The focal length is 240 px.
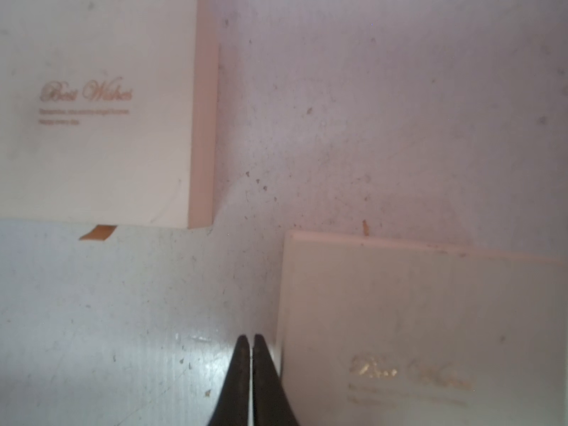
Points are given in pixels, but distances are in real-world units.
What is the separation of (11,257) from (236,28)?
0.17 meters

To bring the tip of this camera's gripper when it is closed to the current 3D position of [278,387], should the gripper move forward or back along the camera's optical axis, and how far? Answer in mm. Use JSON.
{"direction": "back", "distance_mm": 26}

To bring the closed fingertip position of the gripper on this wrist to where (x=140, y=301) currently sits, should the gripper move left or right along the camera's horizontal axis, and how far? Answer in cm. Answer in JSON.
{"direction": "left", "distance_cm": 6.3}

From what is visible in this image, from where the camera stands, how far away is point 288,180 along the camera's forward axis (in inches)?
4.78

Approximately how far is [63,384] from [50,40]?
6.20 inches

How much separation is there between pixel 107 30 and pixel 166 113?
41 mm

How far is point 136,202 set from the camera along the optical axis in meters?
0.09

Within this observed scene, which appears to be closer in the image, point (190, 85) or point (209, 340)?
point (190, 85)

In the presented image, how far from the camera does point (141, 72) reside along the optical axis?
0.09m

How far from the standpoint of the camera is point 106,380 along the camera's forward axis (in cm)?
11.5

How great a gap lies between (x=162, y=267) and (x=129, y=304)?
2.6cm

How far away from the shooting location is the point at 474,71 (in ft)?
0.42

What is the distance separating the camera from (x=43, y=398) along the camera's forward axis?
11.2 cm

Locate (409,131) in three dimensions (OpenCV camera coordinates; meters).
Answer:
(0.059, -0.037, 0.125)

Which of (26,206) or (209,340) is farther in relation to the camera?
(209,340)

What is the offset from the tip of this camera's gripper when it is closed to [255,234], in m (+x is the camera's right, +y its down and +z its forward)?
(-0.002, -0.040, 0.027)

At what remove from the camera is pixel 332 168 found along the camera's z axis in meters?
0.12

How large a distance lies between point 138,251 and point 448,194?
0.513 ft

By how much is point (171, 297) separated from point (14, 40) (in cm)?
12.6

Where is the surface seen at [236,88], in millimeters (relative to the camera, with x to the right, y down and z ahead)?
(-25, -60, 120)

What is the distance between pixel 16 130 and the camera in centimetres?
8.4

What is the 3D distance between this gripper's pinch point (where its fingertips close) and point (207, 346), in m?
0.04

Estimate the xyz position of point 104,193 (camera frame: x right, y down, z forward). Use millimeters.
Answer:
(-71, -7, 86)

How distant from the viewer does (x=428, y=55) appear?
127 mm
